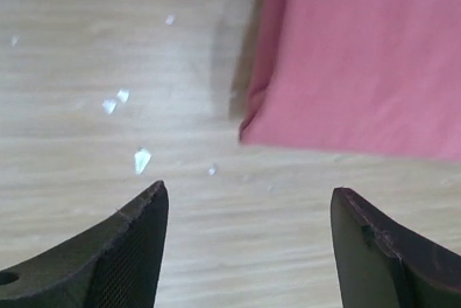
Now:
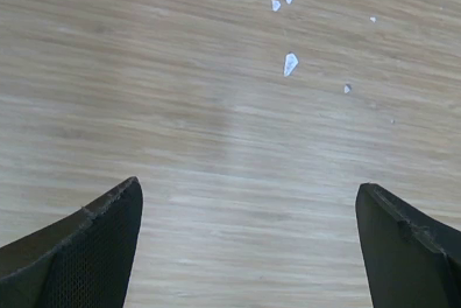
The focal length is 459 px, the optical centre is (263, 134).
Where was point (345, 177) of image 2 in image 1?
[223, 246]
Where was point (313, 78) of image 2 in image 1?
[172, 169]
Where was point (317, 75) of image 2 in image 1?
[175, 164]
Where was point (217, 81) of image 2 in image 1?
[61, 194]
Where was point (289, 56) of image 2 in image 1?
[138, 154]
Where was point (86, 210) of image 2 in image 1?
on the gripper
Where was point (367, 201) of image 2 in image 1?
on the gripper
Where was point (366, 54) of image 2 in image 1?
[229, 132]
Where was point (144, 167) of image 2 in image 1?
hidden
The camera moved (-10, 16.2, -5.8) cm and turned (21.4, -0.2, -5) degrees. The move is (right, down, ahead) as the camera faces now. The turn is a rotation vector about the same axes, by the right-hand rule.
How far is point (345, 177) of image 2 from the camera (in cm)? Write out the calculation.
In image 1: (223, 246)
Lens distortion: small
With the camera's turn undone = (223, 246) rotated by (-21.4, 0.2, 5) degrees = (197, 451)
Disparity in y = 451 − 177 = 274 px
Pixels from centre = 451 − 134 = 317 px
Depth = (focal length × move down − pixels from centre × move ahead) ÷ disparity = (459 × 16.2 − 317 × (-5.8)) ÷ 274 = (7435.8 − (-1838.6)) ÷ 274 = 9274.4 ÷ 274 = 33.8 cm
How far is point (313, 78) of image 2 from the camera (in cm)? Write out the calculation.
In image 1: (172, 169)
Lens distortion: small
With the camera's turn undone = (172, 169) rotated by (-21.4, 0.2, 5) degrees = (153, 346)
Disparity in y = 346 − 78 = 268 px
Pixels from centre = 346 − 134 = 212 px
Depth = (focal length × move down − pixels from centre × move ahead) ÷ disparity = (459 × 16.2 − 212 × (-5.8)) ÷ 268 = (7435.8 − (-1229.6)) ÷ 268 = 8665.4 ÷ 268 = 32.3 cm
